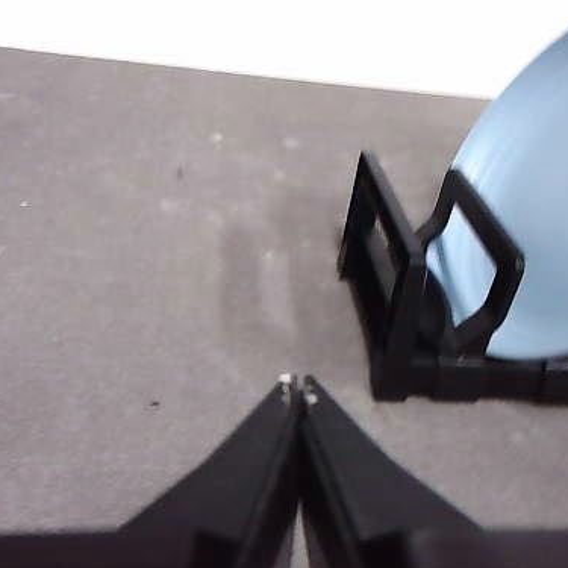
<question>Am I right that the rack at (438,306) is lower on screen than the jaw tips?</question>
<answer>no</answer>
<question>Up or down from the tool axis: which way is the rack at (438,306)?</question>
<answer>down</answer>
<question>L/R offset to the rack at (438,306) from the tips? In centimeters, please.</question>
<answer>7.4 cm to the right</answer>
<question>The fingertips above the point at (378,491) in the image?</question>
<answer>yes</answer>
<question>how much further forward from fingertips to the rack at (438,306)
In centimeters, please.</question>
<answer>~21.3 cm</answer>
